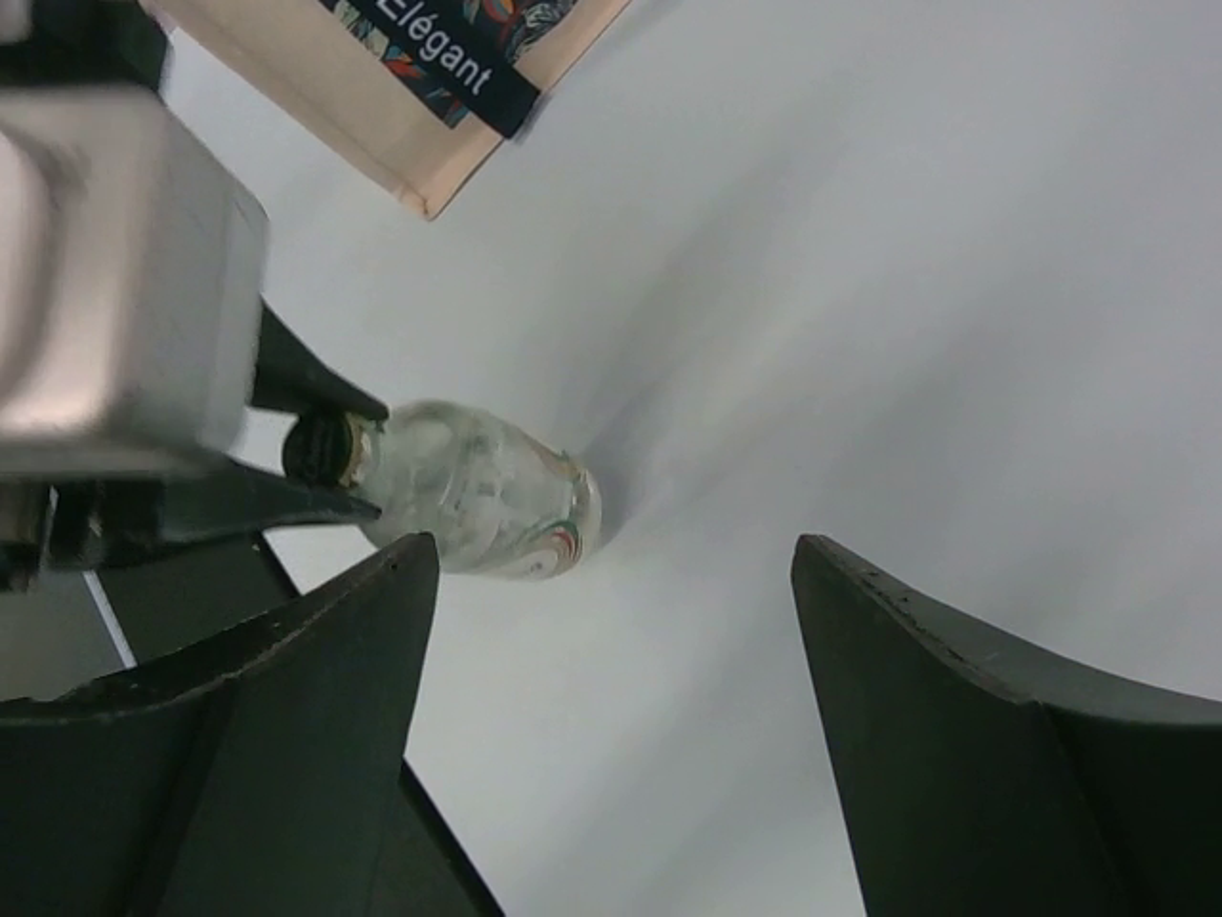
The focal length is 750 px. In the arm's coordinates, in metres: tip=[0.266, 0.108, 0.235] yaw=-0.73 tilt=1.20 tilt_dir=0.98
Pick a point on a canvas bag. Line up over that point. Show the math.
Canvas bag: pixel (333, 67)
Going straight down, the gripper lands at: (783, 623)
Offset right in the image ≈ -0.206 m
Offset up in the image ≈ 0.295 m
Image right, in the arm's axes = (cos(yaw), sin(yaw)) = (cos(-0.73), sin(-0.73)) = (0.745, -0.667)
Image up, in the arm's axes = (-sin(yaw), cos(yaw)) = (0.667, 0.745)
Move = offset right × image right + offset up × image up = -0.206 × (0.745, -0.667) + 0.295 × (0.667, 0.745) = (0.043, 0.357) m
Target = tip + move = (0.266, 0.108) + (0.043, 0.357) = (0.309, 0.465) m
Length of the move = √(0.043² + 0.357²) = 0.360 m
Lined up to begin with (within 0.02 m)? 0.360 ≥ 0.02, so no
